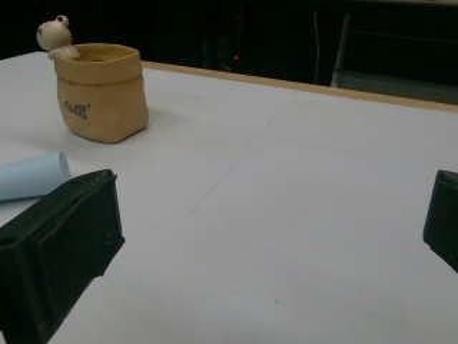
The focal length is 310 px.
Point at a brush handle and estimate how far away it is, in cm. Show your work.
Position in the image: (7, 179)
Endpoints: (0, 167), (9, 200)
Span in pixels = sqrt((9 - 0)^2 + (200 - 167)^2) = 34 px
Real span ≈ 2.4 cm
Depth = focal length * real span / span in pixels = 310 * 2.4 / 34 = 21.9 cm
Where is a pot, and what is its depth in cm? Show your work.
Position in the image: (99, 92)
Endpoints: (57, 98), (143, 88)
Span in pixels = sqrt((143 - 57)^2 + (98 - 88)^2) = 87 px
Real span ≈ 7.8 cm
Depth = focal length * real span / span in pixels = 310 * 7.8 / 87 = 27.8 cm
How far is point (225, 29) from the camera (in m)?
1.84
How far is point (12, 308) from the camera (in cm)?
5.7
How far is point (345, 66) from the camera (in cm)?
160.0
